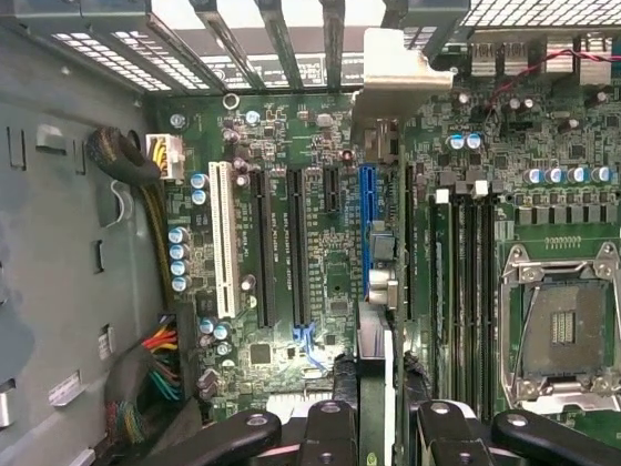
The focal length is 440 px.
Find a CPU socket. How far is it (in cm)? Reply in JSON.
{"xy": [559, 327], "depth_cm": 26.3}
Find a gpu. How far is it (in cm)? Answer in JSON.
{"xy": [380, 411], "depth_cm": 12.6}
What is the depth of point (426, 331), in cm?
26.0
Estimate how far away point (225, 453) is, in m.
0.087
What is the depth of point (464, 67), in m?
0.240
